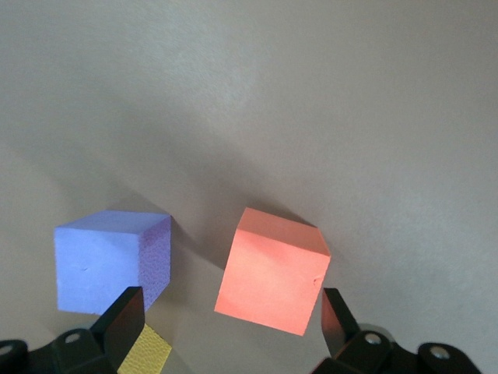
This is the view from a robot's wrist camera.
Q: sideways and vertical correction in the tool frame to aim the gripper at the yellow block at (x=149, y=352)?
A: 7.5 centimeters to the left and 8.1 centimeters down
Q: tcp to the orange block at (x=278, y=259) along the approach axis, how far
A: Roughly 2.8 centimeters
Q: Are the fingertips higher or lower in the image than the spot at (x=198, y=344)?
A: Higher
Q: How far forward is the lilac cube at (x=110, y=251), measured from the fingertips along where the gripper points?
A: Roughly 3.6 centimeters
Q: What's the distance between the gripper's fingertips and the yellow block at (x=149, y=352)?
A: Roughly 13.6 centimeters
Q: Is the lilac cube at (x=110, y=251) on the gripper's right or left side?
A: Left
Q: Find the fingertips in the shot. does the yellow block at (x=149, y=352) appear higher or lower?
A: Lower
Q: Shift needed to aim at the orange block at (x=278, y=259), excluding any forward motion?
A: 2.8 centimeters to the right and 1.6 centimeters up
